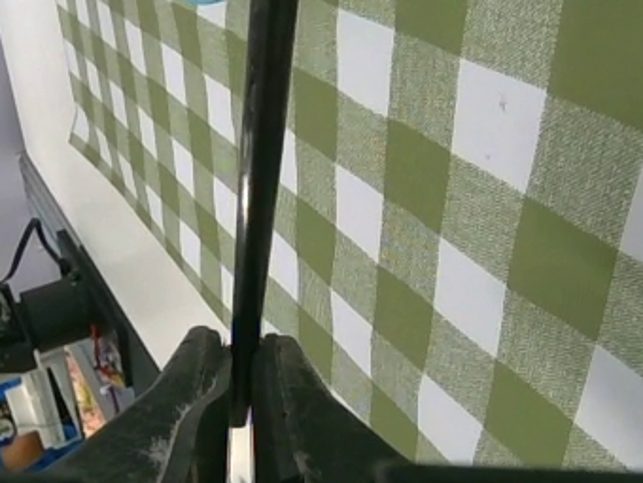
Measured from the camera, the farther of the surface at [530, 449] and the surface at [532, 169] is the surface at [530, 449].
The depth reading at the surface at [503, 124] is 17 cm.
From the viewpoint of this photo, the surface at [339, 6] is 21 cm away.
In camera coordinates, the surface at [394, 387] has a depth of 24 cm.
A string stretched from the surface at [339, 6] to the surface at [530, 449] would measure 13 cm.
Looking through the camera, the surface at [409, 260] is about 21 cm away.
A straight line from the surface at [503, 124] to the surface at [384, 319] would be 9 cm long.
